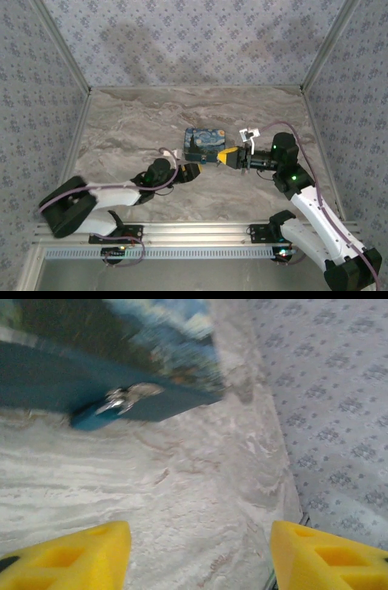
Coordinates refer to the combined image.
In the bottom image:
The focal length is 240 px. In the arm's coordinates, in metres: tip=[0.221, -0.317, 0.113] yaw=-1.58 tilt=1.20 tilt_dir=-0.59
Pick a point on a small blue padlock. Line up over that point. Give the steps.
Small blue padlock: at (100, 414)
Going straight down, the gripper lands at: (68, 542)
Gap right in the picture ≈ -0.012 m (measured in the arm's xy plane; from this camera angle, the point appears right of the landing spot)
Gap up in the picture ≈ 0.077 m
Picture right, in the arm's axes = (cos(yaw), sin(yaw)) = (cos(-1.58), sin(-1.58)) = (-0.009, -1.000)
Picture up, in the arm's axes = (-sin(yaw), cos(yaw)) = (1.000, -0.009)
Move = gap right · picture right + gap up · picture up = -0.012 · (-0.009, -1.000) + 0.077 · (1.000, -0.009) = (0.077, 0.011) m
New position = tip + move = (0.221, -0.317) + (0.077, 0.011) = (0.298, -0.306) m
Distance to move = √(0.077² + 0.011²) = 0.078 m
Already lined up (within 0.02 m)? 0.078 ≥ 0.02, so no
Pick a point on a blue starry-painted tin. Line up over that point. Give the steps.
Blue starry-painted tin: at (121, 347)
Going straight down, the gripper lands at: (68, 542)
Gap right in the picture ≈ -0.034 m (measured in the arm's xy plane; from this camera angle, the point appears right of the landing spot)
Gap up in the picture ≈ 0.087 m
Picture right, in the arm's axes = (cos(yaw), sin(yaw)) = (cos(-1.58), sin(-1.58)) = (-0.009, -1.000)
Picture up, in the arm's axes = (-sin(yaw), cos(yaw)) = (1.000, -0.009)
Move = gap right · picture right + gap up · picture up = -0.034 · (-0.009, -1.000) + 0.087 · (1.000, -0.009) = (0.087, 0.033) m
New position = tip + move = (0.221, -0.317) + (0.087, 0.033) = (0.308, -0.284) m
Distance to move = √(0.087² + 0.033²) = 0.093 m
Already lined up (within 0.02 m)? 0.093 ≥ 0.02, so no
